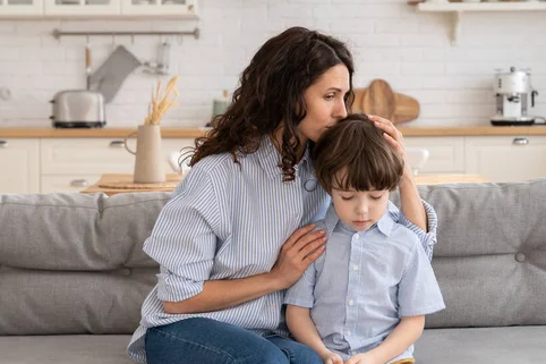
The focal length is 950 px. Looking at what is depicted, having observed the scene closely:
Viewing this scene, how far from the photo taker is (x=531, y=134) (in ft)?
18.1

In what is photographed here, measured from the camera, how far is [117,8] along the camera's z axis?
18.9 feet

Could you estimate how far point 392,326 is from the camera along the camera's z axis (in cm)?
209

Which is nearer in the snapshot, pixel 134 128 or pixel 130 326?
pixel 130 326

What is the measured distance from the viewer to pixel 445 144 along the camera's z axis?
5540mm

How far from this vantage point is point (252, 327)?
2097 millimetres

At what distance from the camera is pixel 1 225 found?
2424 mm

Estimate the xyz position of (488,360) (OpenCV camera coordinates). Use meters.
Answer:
(0.47, 0.39, 2.11)

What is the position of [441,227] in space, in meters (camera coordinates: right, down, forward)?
(0.43, 0.12, 2.45)

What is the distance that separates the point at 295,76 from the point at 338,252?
40 centimetres

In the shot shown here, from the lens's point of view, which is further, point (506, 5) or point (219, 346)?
point (506, 5)

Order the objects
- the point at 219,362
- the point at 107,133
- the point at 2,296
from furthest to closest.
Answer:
the point at 107,133 > the point at 2,296 > the point at 219,362

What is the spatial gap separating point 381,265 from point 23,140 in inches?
153

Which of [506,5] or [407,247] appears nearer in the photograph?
[407,247]

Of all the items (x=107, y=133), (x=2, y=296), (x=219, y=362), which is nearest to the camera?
(x=219, y=362)

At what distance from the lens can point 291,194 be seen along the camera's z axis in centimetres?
211

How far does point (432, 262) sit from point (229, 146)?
0.68 metres

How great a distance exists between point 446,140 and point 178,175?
2.22m

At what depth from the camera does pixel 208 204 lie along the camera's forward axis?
2.04 metres

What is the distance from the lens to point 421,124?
609 cm

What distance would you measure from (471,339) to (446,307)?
0.15m

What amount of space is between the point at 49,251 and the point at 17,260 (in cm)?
9

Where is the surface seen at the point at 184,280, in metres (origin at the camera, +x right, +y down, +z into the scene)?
(-0.19, 0.21, 2.02)
